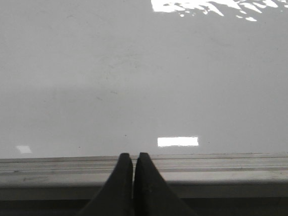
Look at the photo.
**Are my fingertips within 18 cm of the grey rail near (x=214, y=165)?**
yep

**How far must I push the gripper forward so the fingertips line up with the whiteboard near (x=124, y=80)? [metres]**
0.083 m

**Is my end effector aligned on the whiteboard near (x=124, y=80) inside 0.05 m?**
yep

